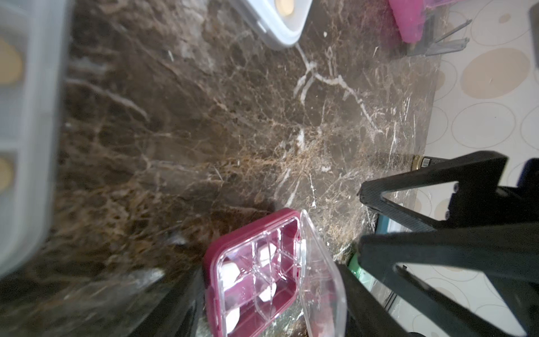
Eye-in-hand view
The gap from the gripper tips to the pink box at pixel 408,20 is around 302 millimeters.
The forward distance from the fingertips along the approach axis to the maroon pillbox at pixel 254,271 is 14 millimeters.
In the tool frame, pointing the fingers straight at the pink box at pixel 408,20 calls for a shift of 168 millimeters to the right and 134 millimeters up.
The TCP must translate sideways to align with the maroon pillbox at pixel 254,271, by 8 millimeters to the left.
